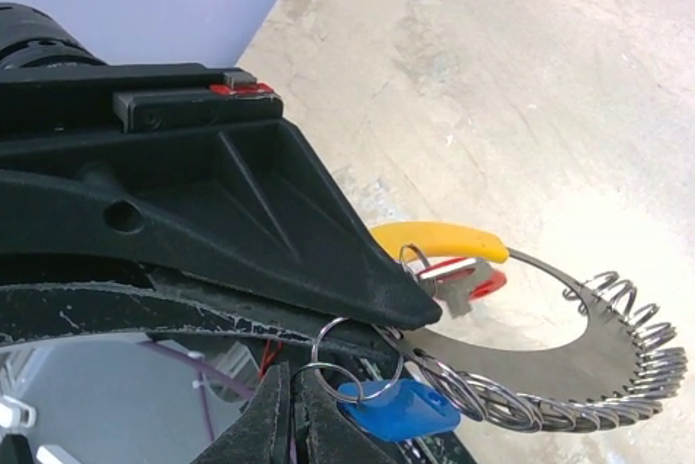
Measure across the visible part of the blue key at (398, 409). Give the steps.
Actual size: about 1.6 cm
Edge pixels: (395, 381), (403, 441)
Size in the image = sqrt((403 - 395)^2 + (441 - 381)^2) = 61 px
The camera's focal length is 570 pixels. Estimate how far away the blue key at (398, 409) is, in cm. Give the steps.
Distance from the camera = focal length * actual size / size in the image = 570 * 1.6 / 61 = 15.0 cm
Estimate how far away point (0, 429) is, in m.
0.86
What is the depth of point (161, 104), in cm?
15.6
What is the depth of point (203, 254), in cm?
14.3
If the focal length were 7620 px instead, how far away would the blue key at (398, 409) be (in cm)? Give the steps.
Distance from the camera = focal length * actual size / size in the image = 7620 * 1.6 / 61 = 199.9 cm
